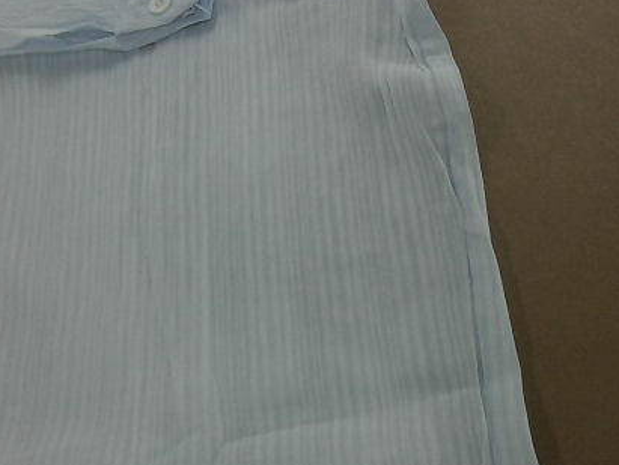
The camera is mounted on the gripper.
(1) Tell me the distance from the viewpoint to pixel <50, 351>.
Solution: roughly 0.339 meters
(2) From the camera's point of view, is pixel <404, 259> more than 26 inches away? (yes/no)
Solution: no
